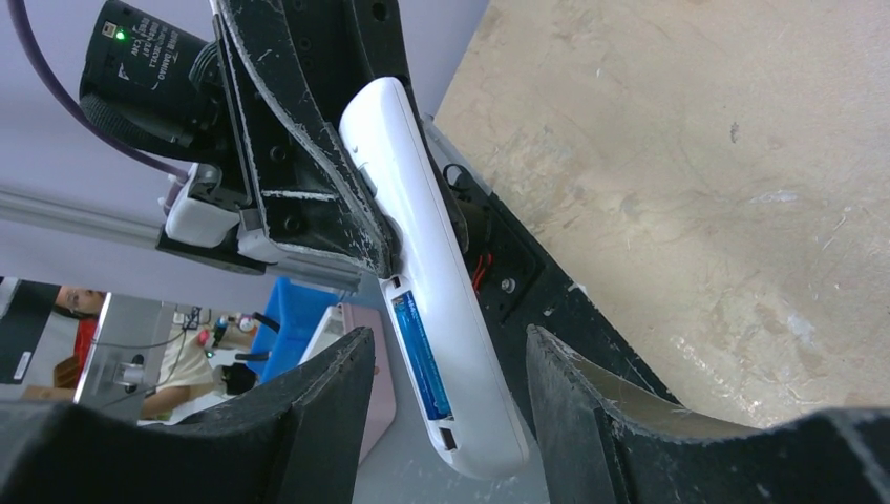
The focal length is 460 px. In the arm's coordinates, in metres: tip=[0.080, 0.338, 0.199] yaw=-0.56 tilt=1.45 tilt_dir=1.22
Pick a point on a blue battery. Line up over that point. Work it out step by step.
Blue battery: at (422, 356)
Spot straight below the gripper: (447, 338)
Offset right in the image ~ -0.011 m
Offset up in the image ~ -0.003 m
Image right, in the arm's axes = (cos(yaw), sin(yaw)) = (cos(-0.56), sin(-0.56)) = (0.847, -0.531)
Image up, in the arm's axes = (-sin(yaw), cos(yaw)) = (0.531, 0.847)
Move = offset right * image right + offset up * image up = -0.011 * (0.847, -0.531) + (-0.003) * (0.531, 0.847) = (-0.011, 0.003) m
Goal = tip + move = (0.080, 0.338) + (-0.011, 0.003) = (0.069, 0.341) m
Length of the move = sqrt((-0.011)**2 + 0.003**2) = 0.011 m
Lined up before moving (within 0.02 m)? 0.011 < 0.02, so yes
